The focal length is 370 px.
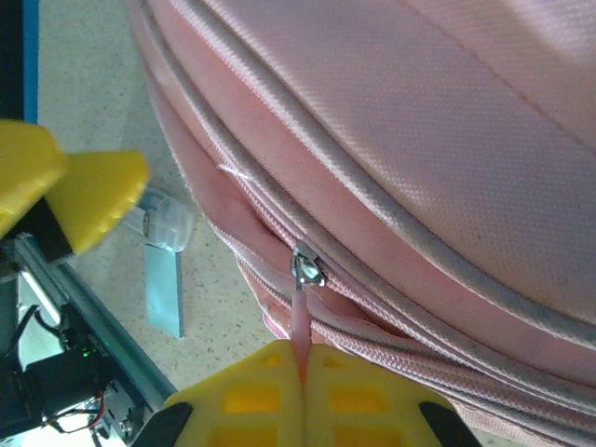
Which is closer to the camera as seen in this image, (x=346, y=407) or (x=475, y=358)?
(x=346, y=407)

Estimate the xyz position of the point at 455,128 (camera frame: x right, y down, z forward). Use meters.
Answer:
(0.045, -0.028, 0.104)

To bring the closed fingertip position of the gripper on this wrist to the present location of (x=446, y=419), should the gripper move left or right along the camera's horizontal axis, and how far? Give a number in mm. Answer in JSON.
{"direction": "right", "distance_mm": 22}

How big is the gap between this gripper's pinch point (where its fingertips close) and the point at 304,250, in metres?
0.057

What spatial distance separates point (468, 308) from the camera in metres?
0.117

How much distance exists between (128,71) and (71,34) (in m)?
0.130

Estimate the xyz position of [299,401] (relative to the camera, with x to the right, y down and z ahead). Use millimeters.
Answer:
(0, 32, 66)

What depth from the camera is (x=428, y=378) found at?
0.136 m

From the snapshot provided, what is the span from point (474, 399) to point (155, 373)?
1.042 ft

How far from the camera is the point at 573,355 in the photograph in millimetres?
108

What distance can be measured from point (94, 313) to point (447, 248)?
1.456 feet

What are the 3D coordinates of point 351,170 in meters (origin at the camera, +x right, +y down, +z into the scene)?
(0.017, -0.018, 0.117)

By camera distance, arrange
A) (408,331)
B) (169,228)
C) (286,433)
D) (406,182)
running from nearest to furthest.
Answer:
(286,433), (406,182), (408,331), (169,228)

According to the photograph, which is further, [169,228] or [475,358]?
[169,228]

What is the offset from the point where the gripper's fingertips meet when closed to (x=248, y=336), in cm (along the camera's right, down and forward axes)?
(-3.8, 4.5, 17.1)

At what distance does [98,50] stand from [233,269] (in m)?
0.270

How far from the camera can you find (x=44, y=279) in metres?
0.533

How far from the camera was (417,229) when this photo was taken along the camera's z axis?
0.112 metres

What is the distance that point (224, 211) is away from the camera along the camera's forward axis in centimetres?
16.9

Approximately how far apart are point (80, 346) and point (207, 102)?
41.2 centimetres

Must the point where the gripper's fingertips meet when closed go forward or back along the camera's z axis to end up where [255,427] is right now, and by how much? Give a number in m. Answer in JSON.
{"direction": "back", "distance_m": 0.034}

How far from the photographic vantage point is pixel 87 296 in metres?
0.442

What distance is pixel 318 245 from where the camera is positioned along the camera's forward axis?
0.137 metres

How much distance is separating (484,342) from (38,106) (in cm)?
57.4

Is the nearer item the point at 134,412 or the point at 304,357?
the point at 304,357

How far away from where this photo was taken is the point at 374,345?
14.7 cm

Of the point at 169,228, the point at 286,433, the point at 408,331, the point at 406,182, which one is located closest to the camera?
the point at 286,433
